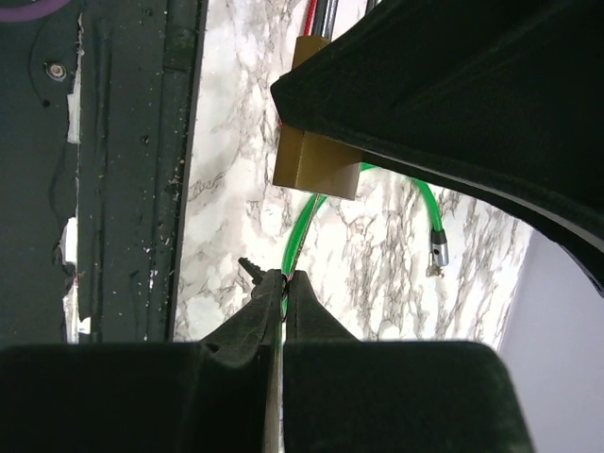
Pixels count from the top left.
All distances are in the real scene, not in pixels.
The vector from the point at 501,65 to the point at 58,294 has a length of 0.341 metres.
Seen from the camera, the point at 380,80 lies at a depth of 0.092 metres.
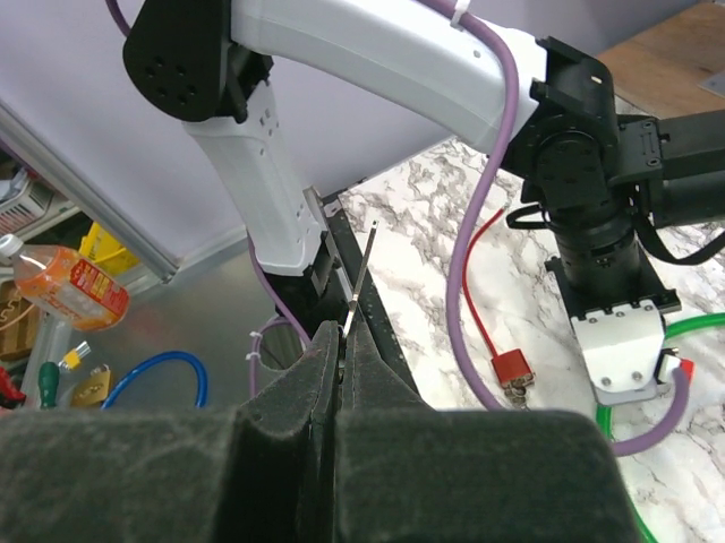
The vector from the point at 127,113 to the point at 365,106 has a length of 0.351 metres.
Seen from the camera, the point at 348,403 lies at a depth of 0.081 metres.
